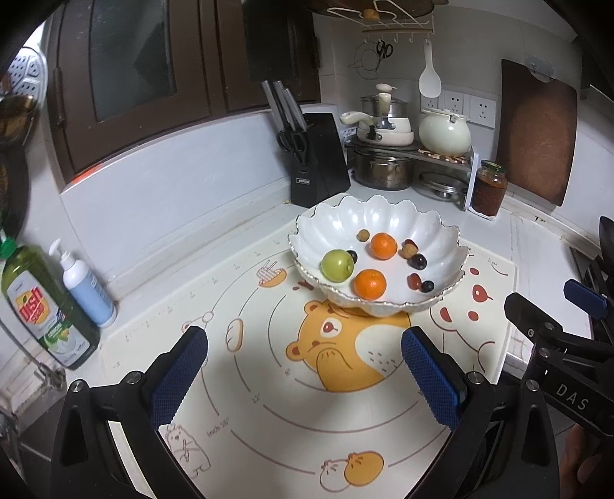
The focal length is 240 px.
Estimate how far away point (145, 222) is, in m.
0.386
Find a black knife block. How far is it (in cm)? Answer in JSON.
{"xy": [319, 161], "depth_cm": 51.3}
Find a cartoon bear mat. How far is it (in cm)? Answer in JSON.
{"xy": [268, 403], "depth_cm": 22.9}
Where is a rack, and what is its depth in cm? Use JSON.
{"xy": [387, 153], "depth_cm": 58.7}
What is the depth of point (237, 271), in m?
0.418
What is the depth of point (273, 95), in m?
0.404
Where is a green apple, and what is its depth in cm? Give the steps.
Pixel: (337, 266)
Edges: (325, 253), (349, 277)
Span in the image = √((349 - 325)² + (277 - 253)²) = 34 px
Real span ≈ 4.9 cm
Depth = focal length × real span / span in the image = 240 × 4.9 / 34 = 34.6 cm
